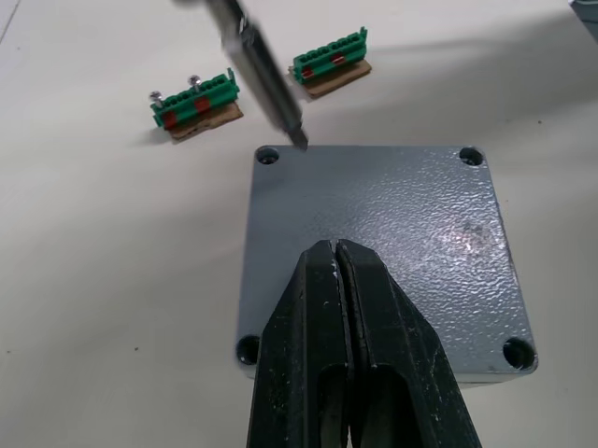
Q1. Give me the range from the camera to the surface at x=486, y=339. Round it.
A1. 9 cm

Q2. If I'm looking through this camera, how far away is the surface at x=464, y=252? Round it.
A2. 10 cm

Q3. Tell me the depth offset from the surface at x=401, y=210 to the surface at x=333, y=47. Round it.
A3. 9 cm

Q4. Estimate depth: the surface at x=370, y=75. Round it.
A4. 21 cm

Q5. How far back from the lens is the surface at x=398, y=318? Round it.
A5. 7 cm

Q6. How far off is the surface at x=399, y=334 from whoever took this picture? Round it.
A6. 6 cm

Q7. Let me check the distance from the surface at x=401, y=210 to the surface at x=399, y=334. Round it.
A7. 5 cm

